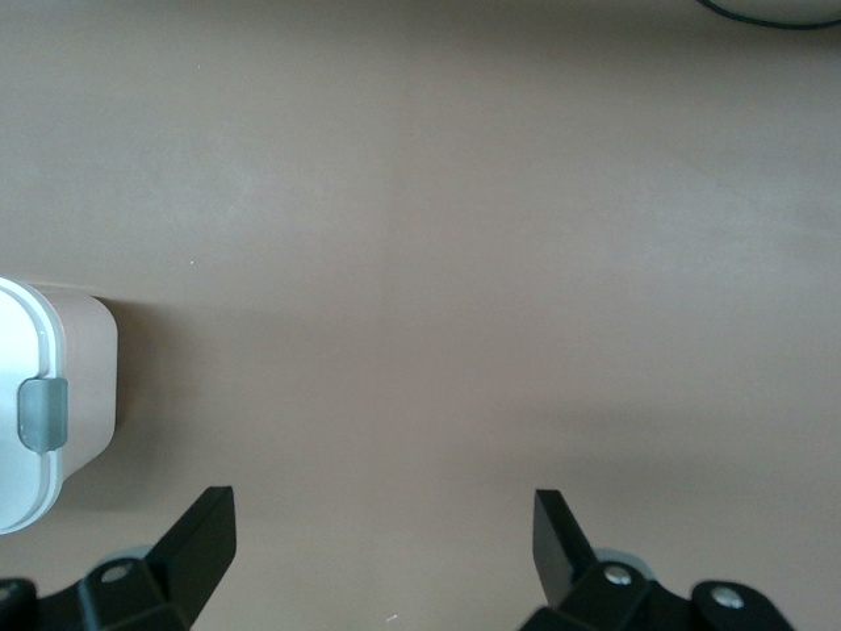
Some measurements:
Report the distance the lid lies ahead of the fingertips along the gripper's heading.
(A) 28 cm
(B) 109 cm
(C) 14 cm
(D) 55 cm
A
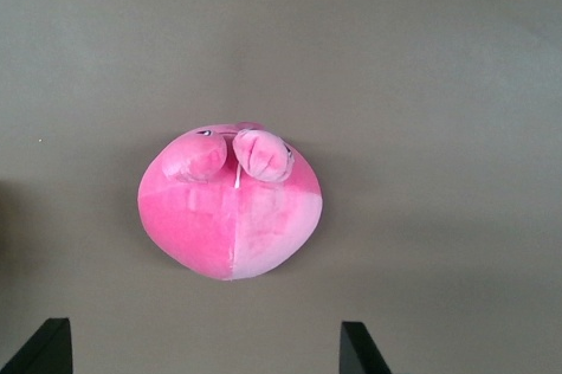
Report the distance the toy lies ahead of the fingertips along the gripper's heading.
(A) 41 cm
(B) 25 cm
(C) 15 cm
B
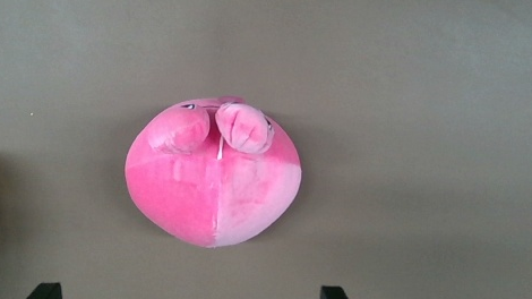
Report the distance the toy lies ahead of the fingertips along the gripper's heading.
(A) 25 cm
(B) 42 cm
A
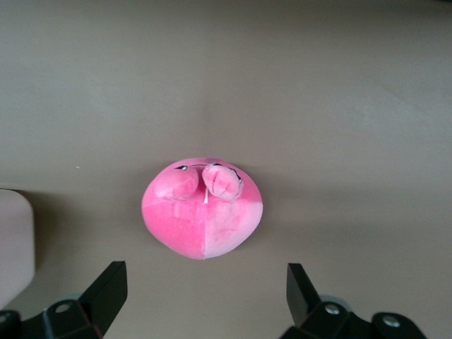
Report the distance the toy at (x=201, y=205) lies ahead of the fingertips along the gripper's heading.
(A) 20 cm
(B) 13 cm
A
